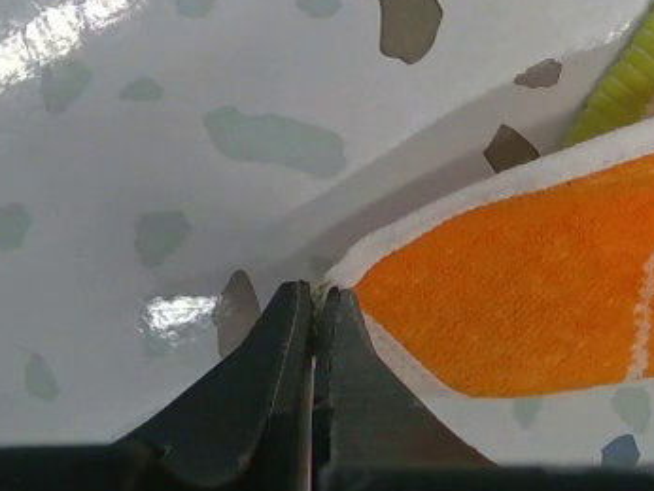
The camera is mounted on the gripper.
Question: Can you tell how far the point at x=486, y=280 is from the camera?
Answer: 0.164 metres

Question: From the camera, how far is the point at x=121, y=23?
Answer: 0.147 metres

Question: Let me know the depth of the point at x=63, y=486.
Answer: 0.034 metres

